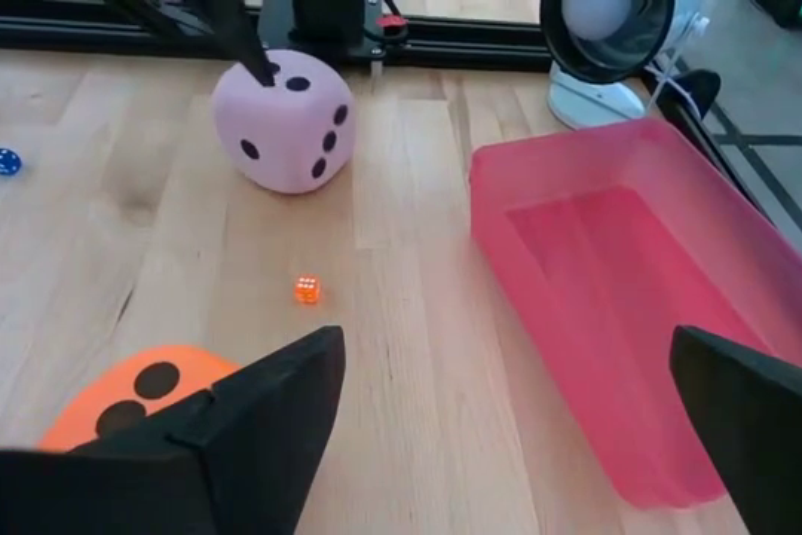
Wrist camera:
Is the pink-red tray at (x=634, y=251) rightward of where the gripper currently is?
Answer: Yes
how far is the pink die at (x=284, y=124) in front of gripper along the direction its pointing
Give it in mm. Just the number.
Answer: 248
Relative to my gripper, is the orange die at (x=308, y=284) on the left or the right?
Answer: left
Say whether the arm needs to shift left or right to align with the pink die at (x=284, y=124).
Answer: left
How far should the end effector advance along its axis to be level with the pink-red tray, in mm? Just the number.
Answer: 278
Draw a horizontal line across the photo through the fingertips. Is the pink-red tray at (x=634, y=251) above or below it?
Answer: Above
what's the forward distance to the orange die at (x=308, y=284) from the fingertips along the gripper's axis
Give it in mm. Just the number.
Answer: 200
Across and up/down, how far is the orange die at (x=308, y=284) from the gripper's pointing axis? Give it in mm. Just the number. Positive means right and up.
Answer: (-118, -68)
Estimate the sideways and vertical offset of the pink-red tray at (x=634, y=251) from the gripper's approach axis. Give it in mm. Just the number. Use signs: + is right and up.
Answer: (125, -72)
